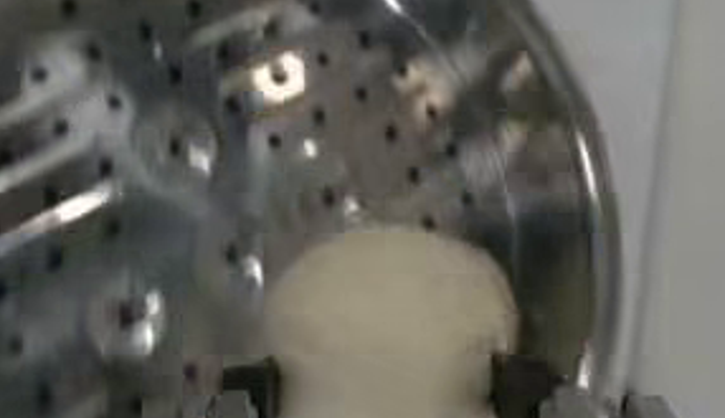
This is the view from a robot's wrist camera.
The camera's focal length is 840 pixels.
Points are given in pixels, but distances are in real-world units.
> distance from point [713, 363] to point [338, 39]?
~34.9 cm
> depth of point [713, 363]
I'd say 56.0 cm.
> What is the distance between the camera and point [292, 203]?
The camera is 37.4 cm from point [292, 203].
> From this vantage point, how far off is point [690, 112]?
63.1 cm from the camera.
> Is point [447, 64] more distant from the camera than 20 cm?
Yes.
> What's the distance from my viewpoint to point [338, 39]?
Around 39.3 cm.
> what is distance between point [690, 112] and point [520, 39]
Looks like 33.0 cm.
